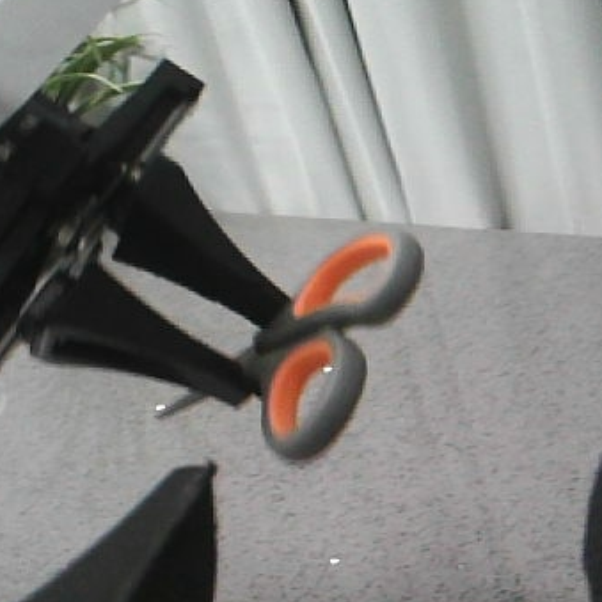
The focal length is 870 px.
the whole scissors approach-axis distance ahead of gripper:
19.2 cm
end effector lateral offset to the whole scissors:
left 3.6 cm
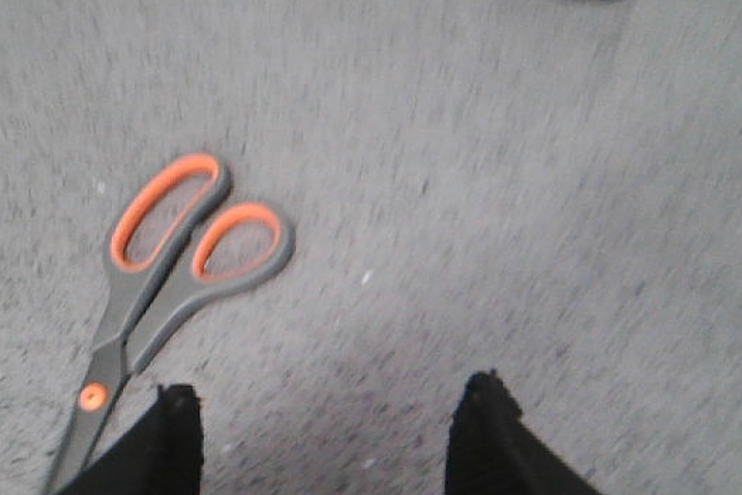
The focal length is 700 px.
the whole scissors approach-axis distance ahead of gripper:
17.9 cm
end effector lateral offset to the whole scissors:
left 7.0 cm
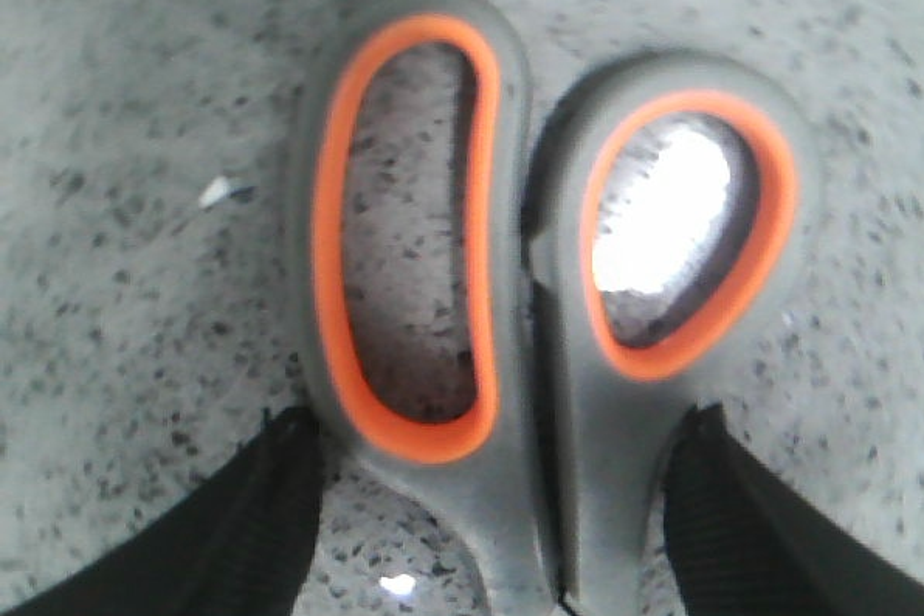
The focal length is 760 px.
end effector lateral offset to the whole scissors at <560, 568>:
right 1.0 cm
